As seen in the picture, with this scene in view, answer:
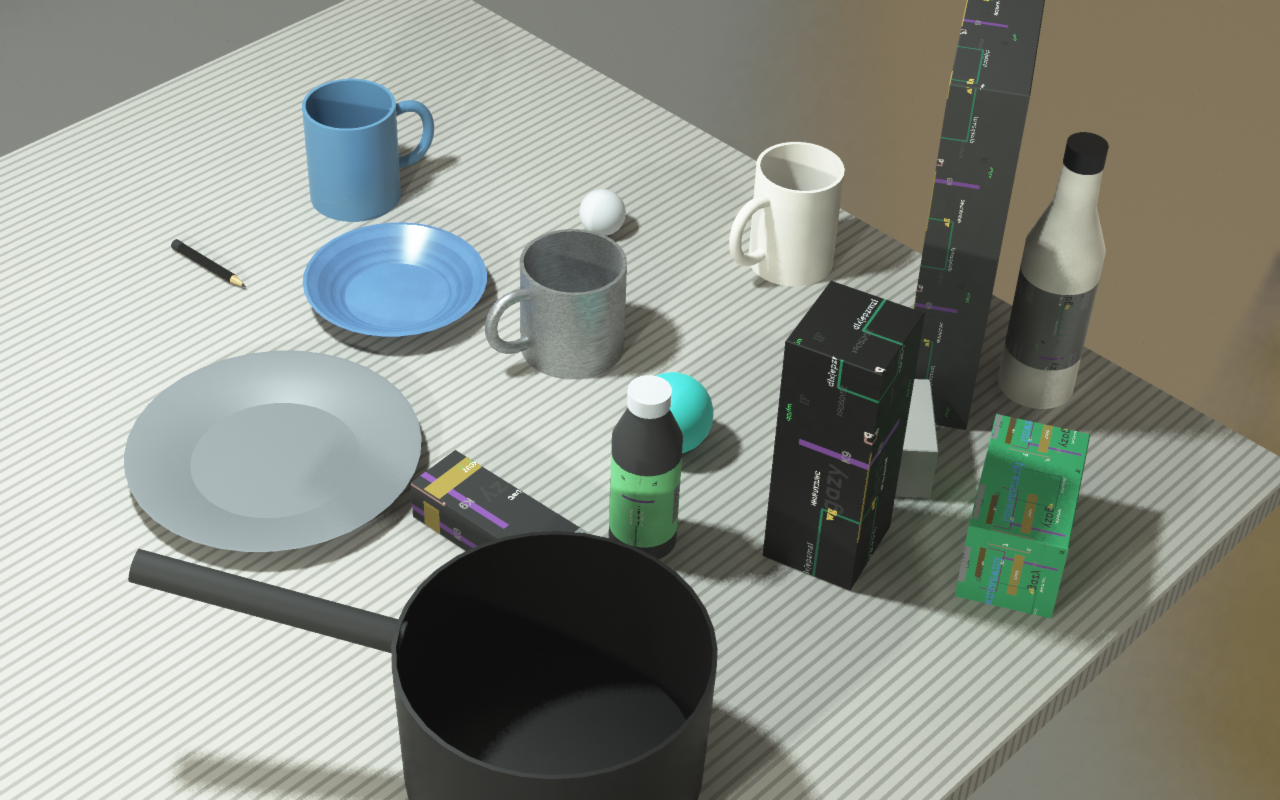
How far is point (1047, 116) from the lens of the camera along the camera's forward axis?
353.0cm

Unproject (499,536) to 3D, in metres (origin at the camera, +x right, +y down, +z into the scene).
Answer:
(-0.099, 0.096, 1.419)

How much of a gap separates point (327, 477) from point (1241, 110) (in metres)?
2.498

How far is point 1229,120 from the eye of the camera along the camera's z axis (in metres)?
3.540

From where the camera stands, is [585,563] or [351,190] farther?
[351,190]

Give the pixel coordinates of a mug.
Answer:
[567,318]

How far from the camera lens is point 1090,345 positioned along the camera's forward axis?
3.068 m

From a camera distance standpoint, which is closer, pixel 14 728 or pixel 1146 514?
pixel 14 728

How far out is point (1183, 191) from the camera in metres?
3.376

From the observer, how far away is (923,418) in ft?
4.945

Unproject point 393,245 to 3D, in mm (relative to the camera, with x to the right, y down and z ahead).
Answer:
(-207, -130, 1702)

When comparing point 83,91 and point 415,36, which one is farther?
point 83,91

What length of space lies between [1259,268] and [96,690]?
92.33 inches

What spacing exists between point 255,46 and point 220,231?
294 millimetres

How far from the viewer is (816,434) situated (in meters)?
1.364

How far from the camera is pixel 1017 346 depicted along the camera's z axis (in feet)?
5.144

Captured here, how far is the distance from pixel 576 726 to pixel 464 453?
0.279 metres

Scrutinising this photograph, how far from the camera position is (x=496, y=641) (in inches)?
53.69
